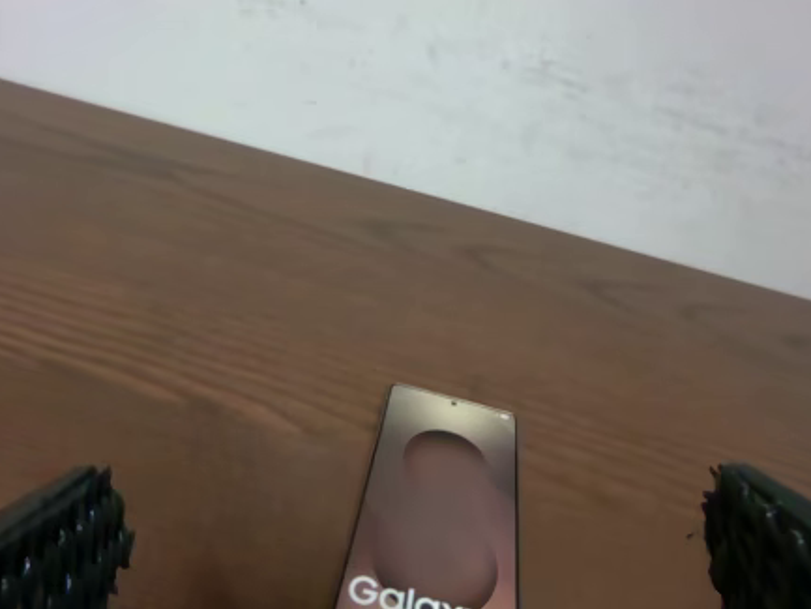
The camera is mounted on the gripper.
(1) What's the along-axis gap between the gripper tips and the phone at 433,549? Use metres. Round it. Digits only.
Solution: 0.12
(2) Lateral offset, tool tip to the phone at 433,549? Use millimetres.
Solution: 11 to the right
